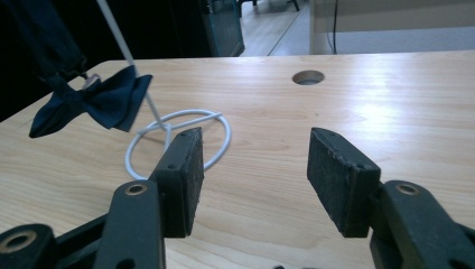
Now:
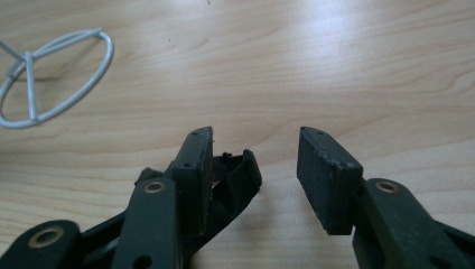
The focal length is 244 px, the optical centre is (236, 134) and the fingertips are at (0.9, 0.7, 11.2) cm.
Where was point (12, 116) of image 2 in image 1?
[140, 169]
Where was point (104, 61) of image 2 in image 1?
[225, 142]
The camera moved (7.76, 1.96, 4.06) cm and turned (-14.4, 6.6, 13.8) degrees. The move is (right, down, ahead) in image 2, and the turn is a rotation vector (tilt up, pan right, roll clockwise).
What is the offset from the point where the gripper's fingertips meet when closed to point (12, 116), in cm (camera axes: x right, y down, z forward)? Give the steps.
In image 1: (140, 169)
Lens distortion: small
With the camera's turn undone = (140, 169) rotated by (14.4, -6.6, -13.8) degrees = (112, 134)
Shift in x = 112 - 12 = 100 px
Pixels from centre = 112 - 236 = -124 px
Depth = (focal length * move right - pixels from centre * move ahead) / shift = (244 * 7.76 - (-124) * 4.06) / 100 = (1893.44 - (-503.44)) / 100 = 2396.88 / 100 = 24.0 cm
Right of the camera ≈ -22.2 cm
Down from the camera ≈ -1.8 cm
Offset = (right, down, depth) - fingertips = (-22.2, -1.8, 24.0) - (0.9, 0.7, 11.2) = (-23.1, -2.5, 12.8) cm
Between the fingers? no
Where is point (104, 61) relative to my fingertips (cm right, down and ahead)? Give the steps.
In image 1: (225, 142)
Lens distortion: small
With the camera's turn undone = (225, 142) rotated by (14.4, -6.6, -13.8) degrees = (191, 86)
Shift in x = 191 - 104 = 87 px
Pixels from centre = 191 - 236 = -45 px
Depth = (focal length * move right - pixels from centre * move ahead) / shift = (244 * 7.76 - (-45) * 4.06) / 87 = (1893.44 - (-182.7)) / 87 = 2076.14 / 87 = 23.9 cm
Right of the camera = (x - centre x) * depth / focal length = (104 - 236) * 23.9 / 244 = -12.9 cm
Down from the camera = (y - centre y) * depth / focal length = (61 - 134) * 23.9 / 244 = -7.2 cm
Offset = (right, down, depth) - fingertips = (-12.9, -7.2, 23.9) - (0.9, 0.7, 11.2) = (-13.8, -7.9, 12.7) cm
Between the fingers? no
